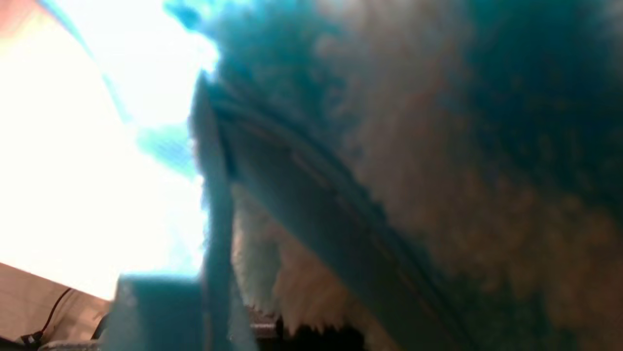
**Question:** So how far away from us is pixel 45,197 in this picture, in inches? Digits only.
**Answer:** 13.1

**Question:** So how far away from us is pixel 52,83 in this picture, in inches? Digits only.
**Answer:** 13.7

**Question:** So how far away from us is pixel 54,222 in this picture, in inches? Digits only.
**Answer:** 12.7

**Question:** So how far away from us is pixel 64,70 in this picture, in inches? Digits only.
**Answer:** 13.7

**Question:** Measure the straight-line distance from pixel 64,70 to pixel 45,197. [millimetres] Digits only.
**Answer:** 141

